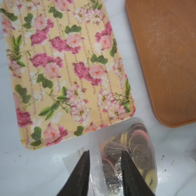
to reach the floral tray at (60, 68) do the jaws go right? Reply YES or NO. NO.
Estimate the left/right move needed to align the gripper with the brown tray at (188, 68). Right 18.5 centimeters.
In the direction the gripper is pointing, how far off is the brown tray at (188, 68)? About 18.4 centimeters.
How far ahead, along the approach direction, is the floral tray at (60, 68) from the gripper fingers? About 16.0 centimeters.
